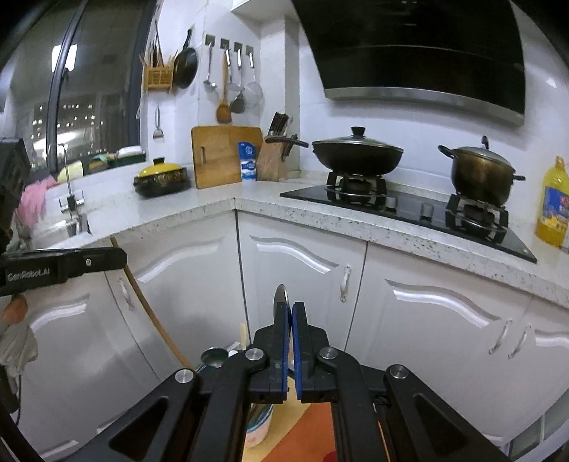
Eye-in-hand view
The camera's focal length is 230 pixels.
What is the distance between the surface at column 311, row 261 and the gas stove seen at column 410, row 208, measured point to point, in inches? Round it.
13 inches.

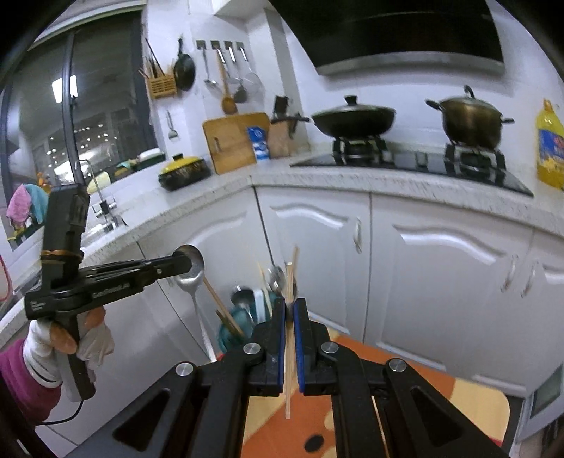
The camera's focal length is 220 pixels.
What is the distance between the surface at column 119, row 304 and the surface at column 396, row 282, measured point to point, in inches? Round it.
33 inches.

